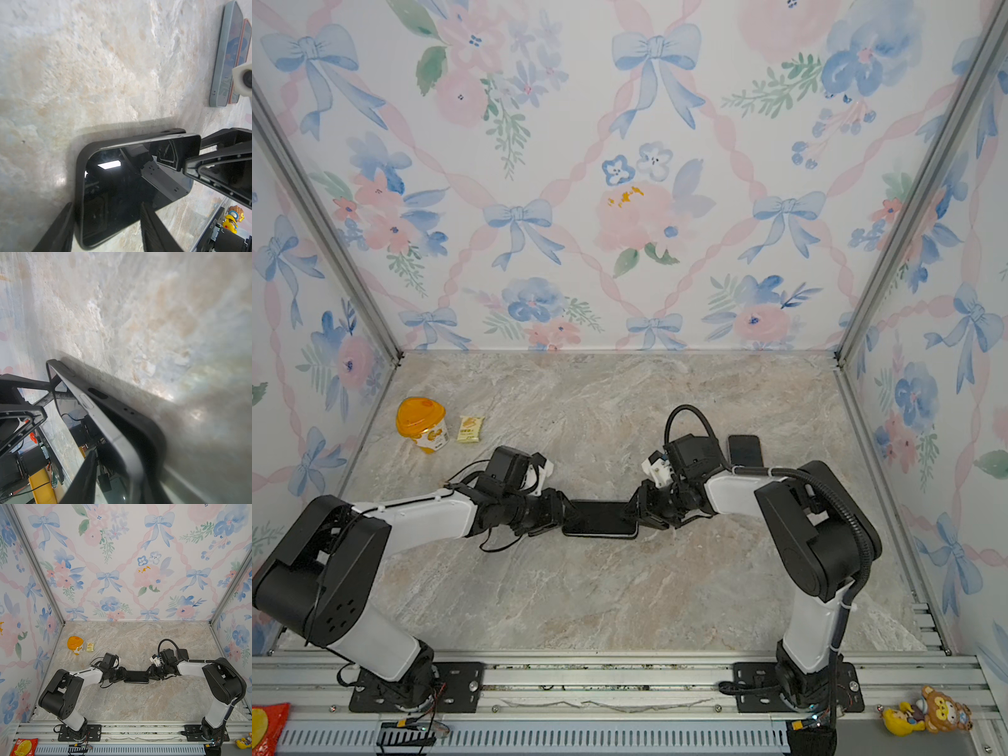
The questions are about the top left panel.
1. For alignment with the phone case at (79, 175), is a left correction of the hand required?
yes
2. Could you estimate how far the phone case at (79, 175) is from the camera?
3.6 inches, roughly.
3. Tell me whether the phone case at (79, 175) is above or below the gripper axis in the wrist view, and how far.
Should be 0.9 inches up.
